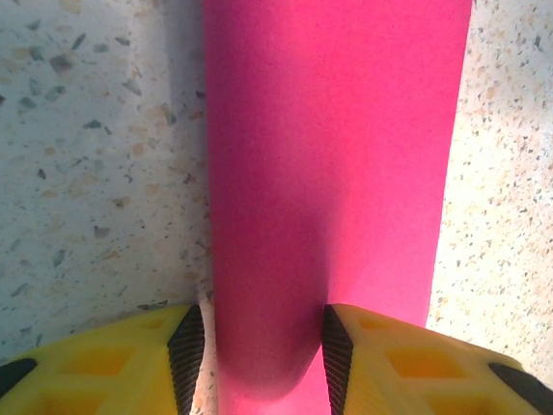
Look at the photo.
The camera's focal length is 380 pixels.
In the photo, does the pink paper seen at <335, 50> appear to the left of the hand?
No.
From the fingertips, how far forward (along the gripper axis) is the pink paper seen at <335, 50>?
Around 0.9 centimetres.
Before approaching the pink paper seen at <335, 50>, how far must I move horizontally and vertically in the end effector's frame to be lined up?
Right 1.4 centimetres, then up 6.3 centimetres.
